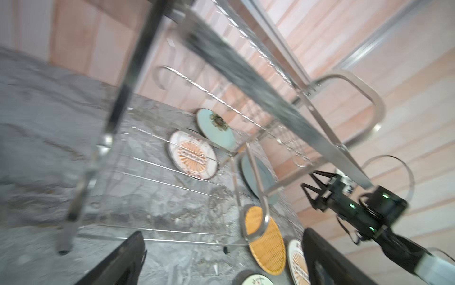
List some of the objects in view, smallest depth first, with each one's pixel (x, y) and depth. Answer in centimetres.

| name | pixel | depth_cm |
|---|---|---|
| orange plate | [268, 250] | 48.9 |
| white plate with orange pattern | [194, 157] | 49.9 |
| white plate with orange pattern | [297, 264] | 54.9 |
| light green plate | [218, 131] | 68.8 |
| light green plate | [268, 180] | 73.3 |

